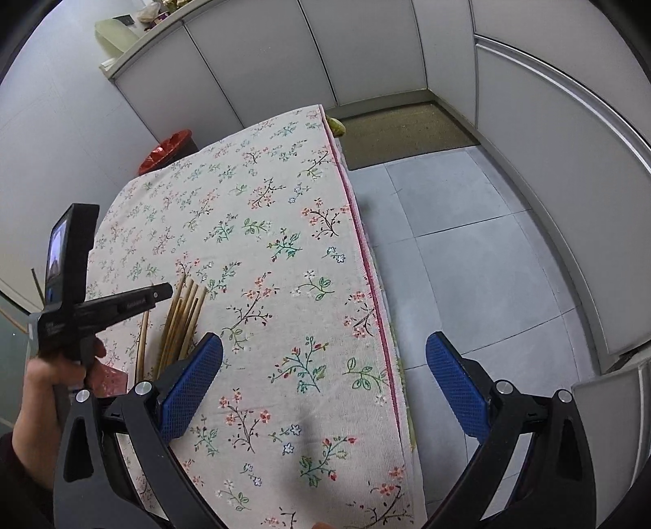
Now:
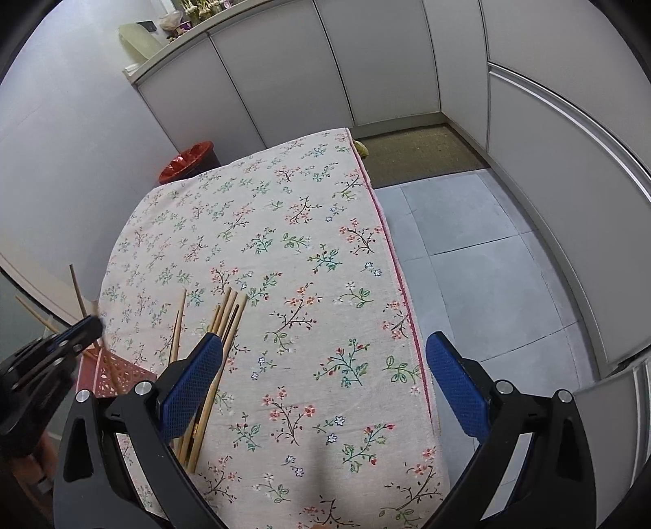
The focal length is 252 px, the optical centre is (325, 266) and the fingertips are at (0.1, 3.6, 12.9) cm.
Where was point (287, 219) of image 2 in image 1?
[250, 203]
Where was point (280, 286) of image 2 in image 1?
[238, 277]
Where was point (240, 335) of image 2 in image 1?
[198, 331]
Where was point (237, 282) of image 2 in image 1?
[197, 274]
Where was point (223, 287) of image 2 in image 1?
[185, 280]
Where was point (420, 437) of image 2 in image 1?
[387, 454]
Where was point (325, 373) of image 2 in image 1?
[280, 375]
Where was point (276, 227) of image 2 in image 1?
[239, 212]
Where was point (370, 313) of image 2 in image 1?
[330, 306]
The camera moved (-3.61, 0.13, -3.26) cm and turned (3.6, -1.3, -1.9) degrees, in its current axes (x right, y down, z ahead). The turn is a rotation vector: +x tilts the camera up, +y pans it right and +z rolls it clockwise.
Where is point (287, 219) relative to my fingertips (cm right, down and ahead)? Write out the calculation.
Match in image 1: (250, 203)
Lens distortion: too large to triangulate
Depth by eye ≈ 36.1 cm
Right of the camera ≈ -5.6 cm
Down from the camera ≈ -6.9 cm
From the fingertips = (right, down, depth) - fingertips = (-5.6, -6.9, 36.1) - (0.1, 3.6, 12.9) = (-5.7, -10.5, 23.2) cm
Between the fingers? no
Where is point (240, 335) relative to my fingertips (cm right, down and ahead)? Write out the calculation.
Match in image 1: (198, 331)
Lens distortion: too large to triangulate
Depth by eye ≈ 27.4 cm
Right of the camera ≈ -9.9 cm
Down from the camera ≈ 8.1 cm
From the fingertips = (right, down, depth) - fingertips = (-9.9, 8.1, 27.4) - (0.1, 3.6, 12.9) = (-10.0, 4.5, 14.5) cm
Between the fingers? no
